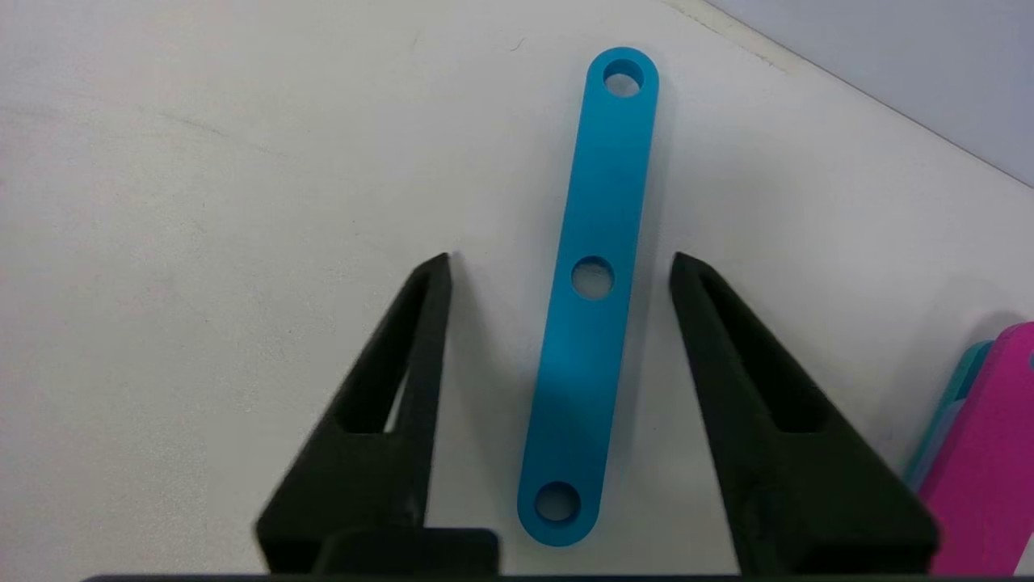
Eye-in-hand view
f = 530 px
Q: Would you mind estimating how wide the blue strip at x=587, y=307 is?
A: Roughly 1.8 centimetres
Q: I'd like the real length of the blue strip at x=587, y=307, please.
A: Roughly 11.8 centimetres
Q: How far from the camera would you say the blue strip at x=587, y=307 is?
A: Roughly 12.1 centimetres
